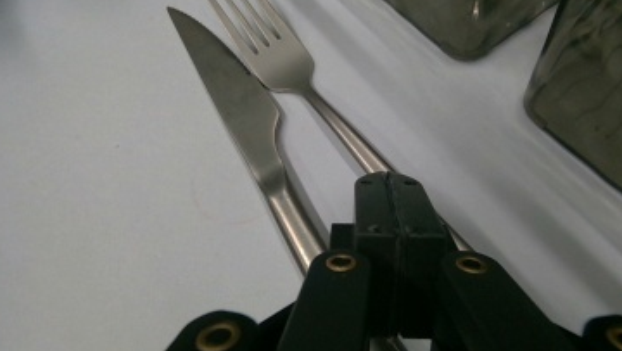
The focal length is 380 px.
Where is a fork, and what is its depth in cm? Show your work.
Position in the image: (272, 52)
Opposite edges: (271, 90), (312, 58)
Apparent size = sqrt((312 - 271)**2 + (90 - 58)**2) = 52 px
True size ~ 2.1 cm
Depth = focal length * true size / apparent size = 380 * 2.1 / 52 = 15.3 cm
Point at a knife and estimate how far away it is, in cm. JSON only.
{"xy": [244, 101], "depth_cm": 15.1}
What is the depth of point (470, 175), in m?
0.12
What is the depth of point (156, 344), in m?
0.12
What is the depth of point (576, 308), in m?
0.10
